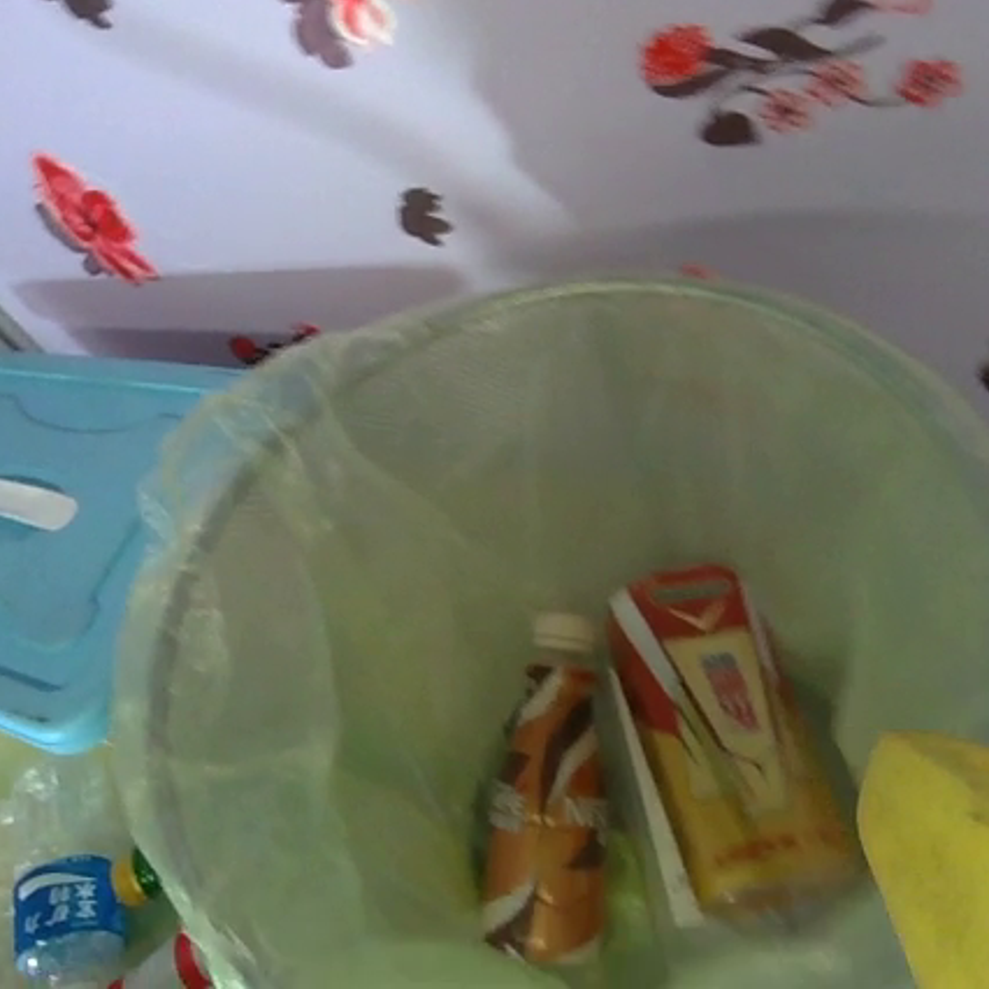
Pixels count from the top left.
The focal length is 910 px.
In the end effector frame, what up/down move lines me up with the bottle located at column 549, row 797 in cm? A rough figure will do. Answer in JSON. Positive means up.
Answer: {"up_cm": -27}
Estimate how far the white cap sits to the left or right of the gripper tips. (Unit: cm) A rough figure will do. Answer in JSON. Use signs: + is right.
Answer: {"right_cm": 8}
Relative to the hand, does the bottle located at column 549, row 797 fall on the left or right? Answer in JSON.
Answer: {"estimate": "right"}
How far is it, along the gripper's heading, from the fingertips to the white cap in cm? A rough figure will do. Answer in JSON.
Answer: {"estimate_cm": 32}
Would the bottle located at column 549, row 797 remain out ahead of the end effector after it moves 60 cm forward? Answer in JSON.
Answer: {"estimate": false}
